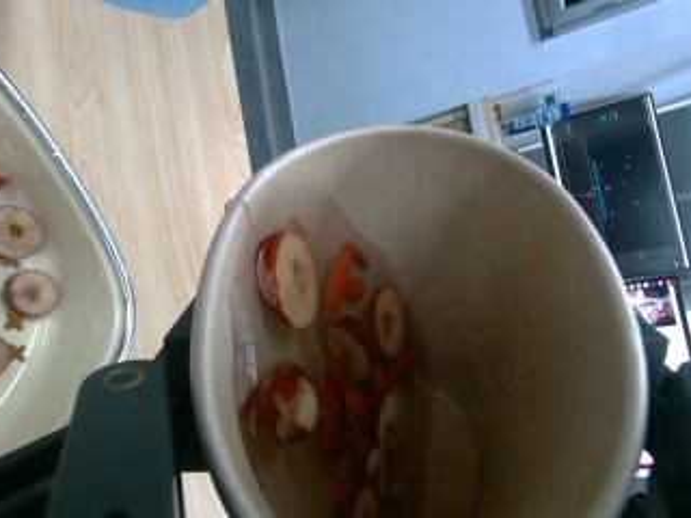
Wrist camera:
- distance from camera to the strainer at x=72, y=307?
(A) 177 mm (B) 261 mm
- (A)
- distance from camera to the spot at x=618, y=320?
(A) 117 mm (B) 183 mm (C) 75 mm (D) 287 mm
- (C)
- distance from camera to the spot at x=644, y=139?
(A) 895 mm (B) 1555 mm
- (B)
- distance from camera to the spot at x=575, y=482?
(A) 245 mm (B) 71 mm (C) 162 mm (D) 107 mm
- (B)
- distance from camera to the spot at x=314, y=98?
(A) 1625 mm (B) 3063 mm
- (A)
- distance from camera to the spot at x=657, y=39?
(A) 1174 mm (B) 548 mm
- (A)
